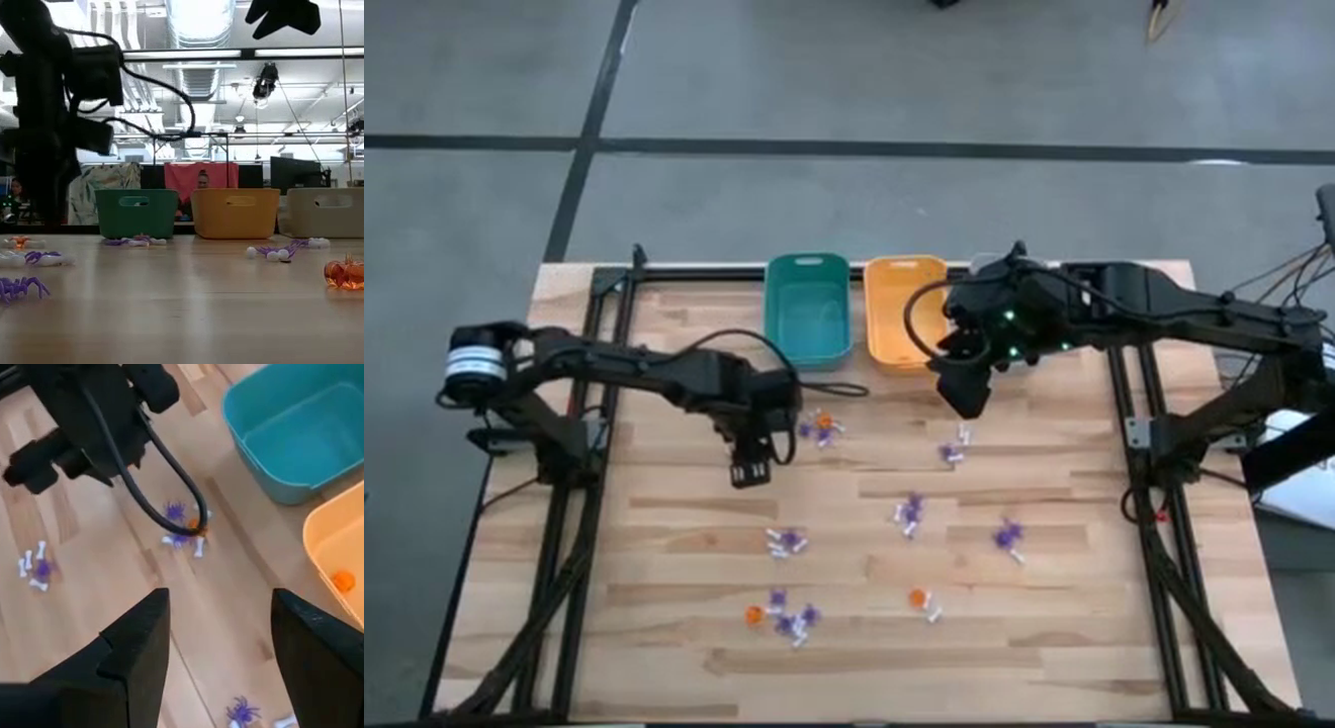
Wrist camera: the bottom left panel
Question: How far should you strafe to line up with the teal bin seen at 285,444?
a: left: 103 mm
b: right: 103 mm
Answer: b

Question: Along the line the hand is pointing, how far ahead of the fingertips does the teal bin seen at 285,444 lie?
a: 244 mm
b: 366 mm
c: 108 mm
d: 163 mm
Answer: b

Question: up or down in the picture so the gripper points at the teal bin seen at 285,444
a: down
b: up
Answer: b

